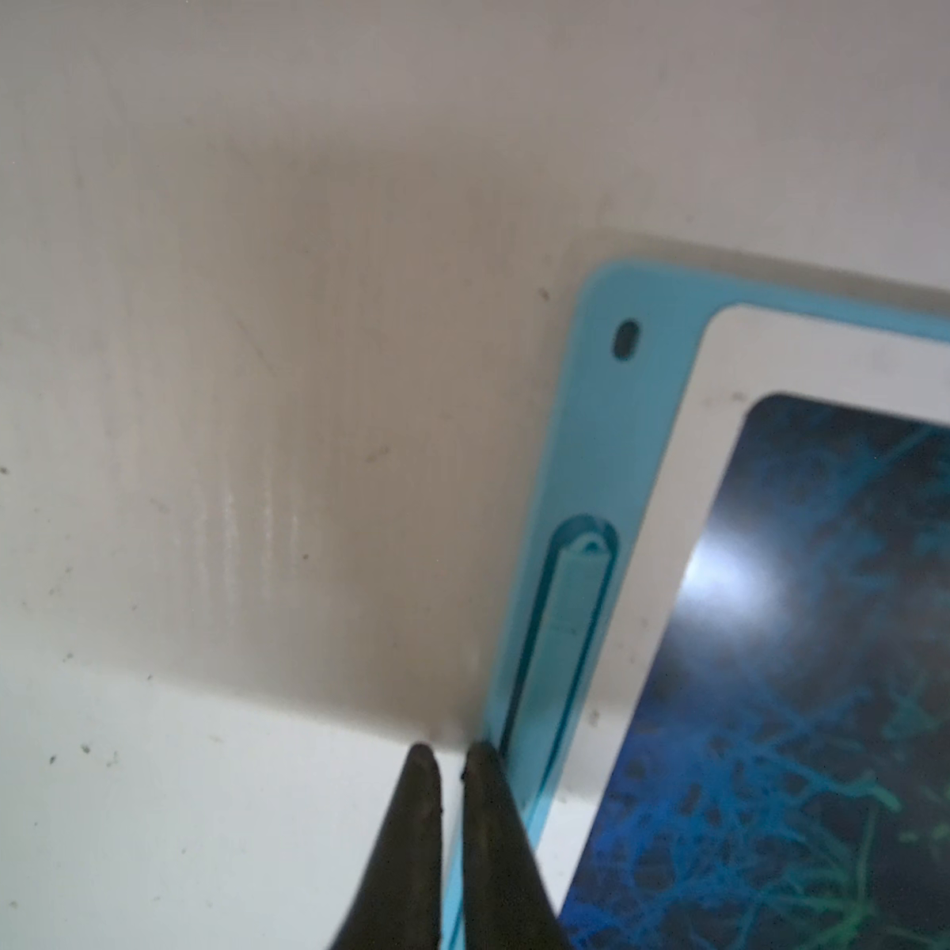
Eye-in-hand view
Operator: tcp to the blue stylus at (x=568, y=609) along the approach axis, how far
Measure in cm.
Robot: 0.5 cm
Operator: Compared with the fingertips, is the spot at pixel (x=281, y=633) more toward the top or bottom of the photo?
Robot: top
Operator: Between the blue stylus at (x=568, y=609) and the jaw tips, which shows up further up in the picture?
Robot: the blue stylus at (x=568, y=609)
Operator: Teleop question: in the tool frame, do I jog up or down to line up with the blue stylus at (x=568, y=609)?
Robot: up
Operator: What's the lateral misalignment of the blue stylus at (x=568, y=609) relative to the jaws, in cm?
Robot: right 1.8 cm
